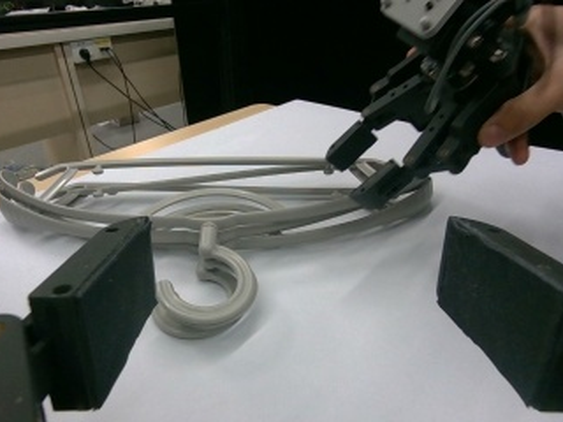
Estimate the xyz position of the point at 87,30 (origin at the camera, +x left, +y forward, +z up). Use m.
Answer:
(0.738, 1.399, 0.685)

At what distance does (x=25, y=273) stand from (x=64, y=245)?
0.04 metres

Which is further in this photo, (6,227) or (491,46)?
(6,227)

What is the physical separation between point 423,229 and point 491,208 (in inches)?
3.35

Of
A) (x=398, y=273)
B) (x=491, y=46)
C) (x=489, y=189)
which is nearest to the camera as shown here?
(x=491, y=46)

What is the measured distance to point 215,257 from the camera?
28.2cm

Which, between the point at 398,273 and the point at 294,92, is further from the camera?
the point at 294,92

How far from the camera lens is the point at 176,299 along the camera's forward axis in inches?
9.91

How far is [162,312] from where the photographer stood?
0.827 ft

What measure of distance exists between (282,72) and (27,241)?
3.779 feet

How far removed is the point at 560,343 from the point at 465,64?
8.20 inches

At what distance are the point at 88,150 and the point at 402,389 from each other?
170.5 centimetres

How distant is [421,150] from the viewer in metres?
0.25

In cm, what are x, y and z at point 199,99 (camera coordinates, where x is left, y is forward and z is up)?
(32.9, 151.1, 44.9)

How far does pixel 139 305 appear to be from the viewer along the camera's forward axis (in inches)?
3.43

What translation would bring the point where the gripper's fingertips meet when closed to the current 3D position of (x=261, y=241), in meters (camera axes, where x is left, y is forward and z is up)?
(0.022, 0.203, -0.019)

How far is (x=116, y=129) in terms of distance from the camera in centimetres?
209.2

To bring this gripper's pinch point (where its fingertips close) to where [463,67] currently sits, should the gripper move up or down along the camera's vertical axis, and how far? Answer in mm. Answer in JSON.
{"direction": "up", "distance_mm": 93}

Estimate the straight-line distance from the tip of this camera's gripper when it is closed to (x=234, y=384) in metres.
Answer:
0.14

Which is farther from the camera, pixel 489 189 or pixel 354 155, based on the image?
pixel 489 189

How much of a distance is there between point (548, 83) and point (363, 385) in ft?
0.67

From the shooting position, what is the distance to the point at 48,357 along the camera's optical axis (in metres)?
0.06

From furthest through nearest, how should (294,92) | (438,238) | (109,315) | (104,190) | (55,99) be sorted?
(55,99), (294,92), (104,190), (438,238), (109,315)

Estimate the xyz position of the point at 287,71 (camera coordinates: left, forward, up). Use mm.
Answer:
(-20, 1316, 484)

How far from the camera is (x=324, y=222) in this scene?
14.12 inches

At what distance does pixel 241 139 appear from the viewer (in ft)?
1.76

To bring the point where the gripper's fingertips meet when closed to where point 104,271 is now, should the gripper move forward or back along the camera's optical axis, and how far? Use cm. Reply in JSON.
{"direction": "back", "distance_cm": 4.2}
